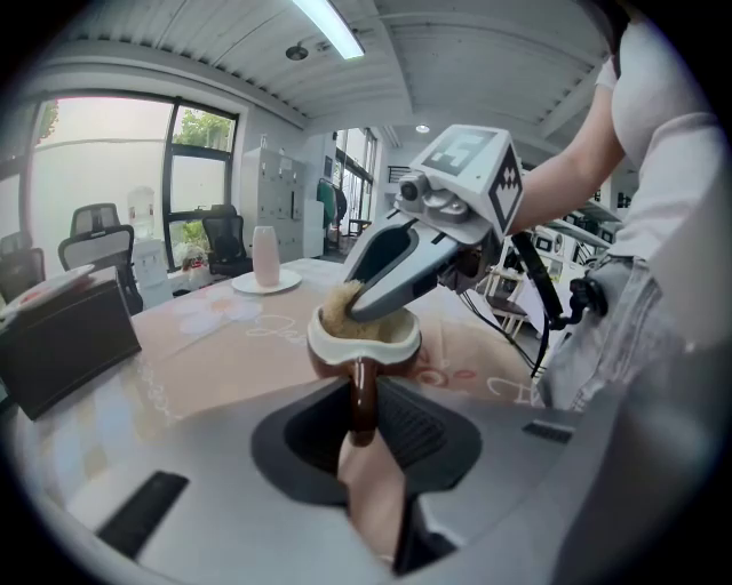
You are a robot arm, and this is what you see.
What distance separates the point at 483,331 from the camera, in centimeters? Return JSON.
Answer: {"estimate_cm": 25.7}
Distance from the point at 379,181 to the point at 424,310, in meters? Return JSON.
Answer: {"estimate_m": 5.505}
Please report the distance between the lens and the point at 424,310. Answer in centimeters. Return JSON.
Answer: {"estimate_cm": 31.7}
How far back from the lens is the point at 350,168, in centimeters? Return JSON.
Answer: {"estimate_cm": 400.0}
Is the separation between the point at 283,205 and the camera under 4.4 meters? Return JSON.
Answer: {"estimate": true}
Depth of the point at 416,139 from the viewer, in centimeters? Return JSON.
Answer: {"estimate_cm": 404.2}
